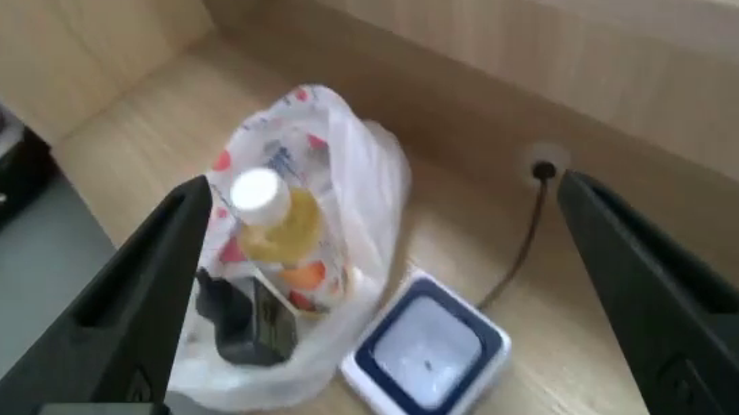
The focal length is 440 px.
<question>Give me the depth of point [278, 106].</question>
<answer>It's roughly 49.0 cm from the lens.</answer>
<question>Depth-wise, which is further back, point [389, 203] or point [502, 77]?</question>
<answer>Point [502, 77], by depth.</answer>
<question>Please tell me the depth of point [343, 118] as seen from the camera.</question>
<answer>Around 43.6 cm.</answer>
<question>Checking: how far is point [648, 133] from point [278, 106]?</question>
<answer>I'd say 38.5 cm.</answer>
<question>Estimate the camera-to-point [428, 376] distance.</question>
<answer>32.6 cm.</answer>
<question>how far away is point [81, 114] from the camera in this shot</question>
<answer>About 66.3 cm from the camera.</answer>
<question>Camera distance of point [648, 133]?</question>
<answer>Looks like 45.5 cm.</answer>
